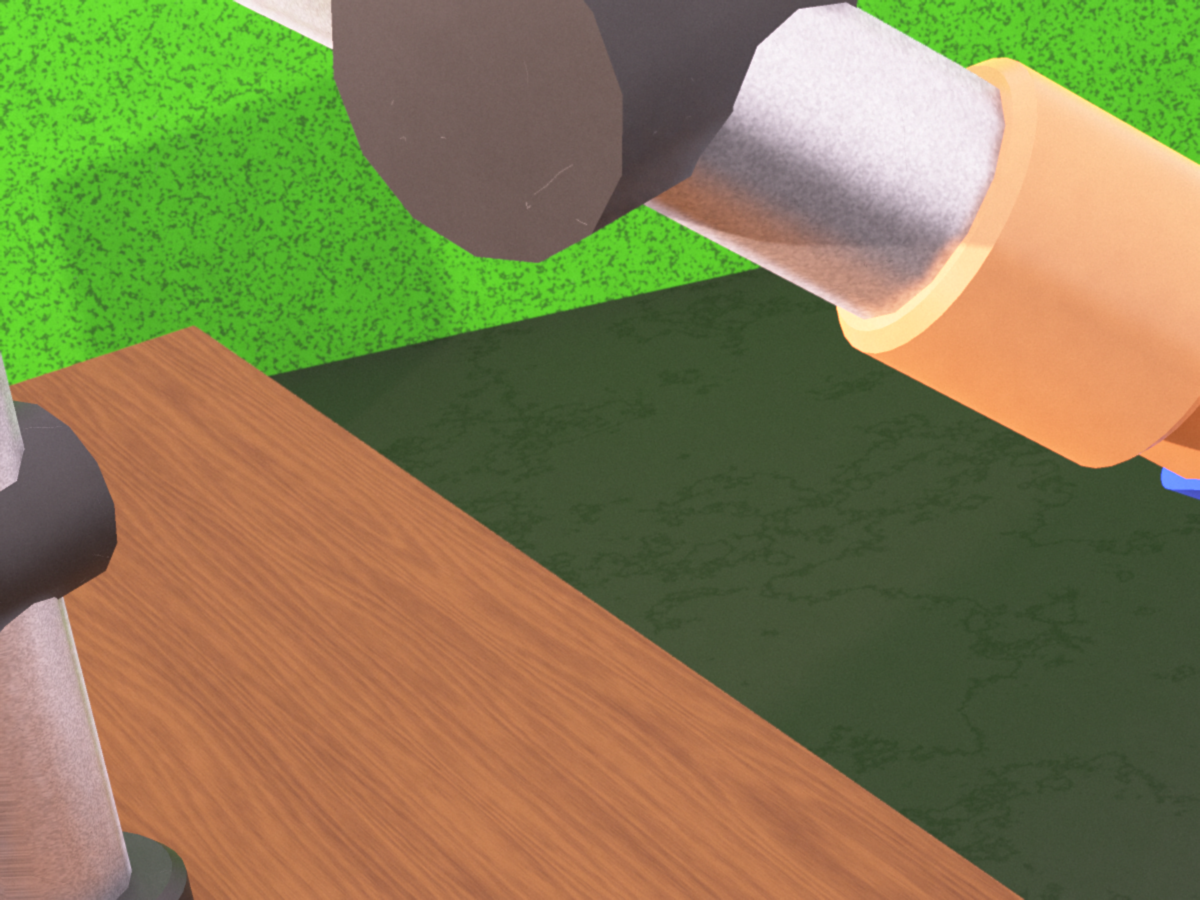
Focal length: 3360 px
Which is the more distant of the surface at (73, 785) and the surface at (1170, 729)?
The surface at (1170, 729)

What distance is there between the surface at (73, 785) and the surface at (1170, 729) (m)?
1.81 meters

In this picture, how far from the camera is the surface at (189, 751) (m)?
1.24 meters

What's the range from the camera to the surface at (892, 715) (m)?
2.84 meters

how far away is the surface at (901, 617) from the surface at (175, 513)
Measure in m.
1.63 meters

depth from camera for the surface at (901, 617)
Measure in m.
3.01 meters

